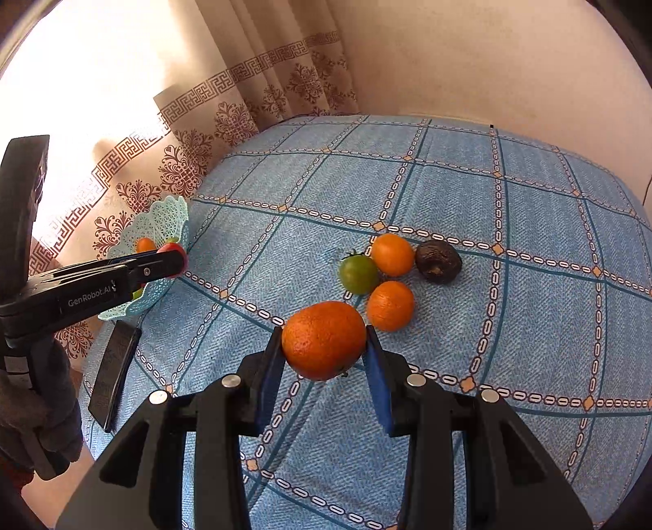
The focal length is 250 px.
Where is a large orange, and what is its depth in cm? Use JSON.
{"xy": [323, 340], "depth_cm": 9.5}
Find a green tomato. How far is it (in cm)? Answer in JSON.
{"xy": [359, 274], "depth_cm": 20.3}
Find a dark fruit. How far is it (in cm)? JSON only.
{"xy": [438, 261], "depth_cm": 18.5}
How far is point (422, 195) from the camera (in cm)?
25.8
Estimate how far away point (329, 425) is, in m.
0.17
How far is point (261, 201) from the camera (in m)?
0.34
